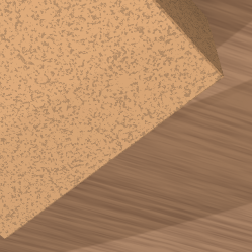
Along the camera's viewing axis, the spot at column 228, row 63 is 28.1 centimeters out.
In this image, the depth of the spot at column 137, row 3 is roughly 19.5 centimeters.
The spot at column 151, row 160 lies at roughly 31.4 centimeters from the camera.
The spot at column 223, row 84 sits 28.7 centimeters from the camera.
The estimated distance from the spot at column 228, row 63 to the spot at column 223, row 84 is 1.2 centimeters.
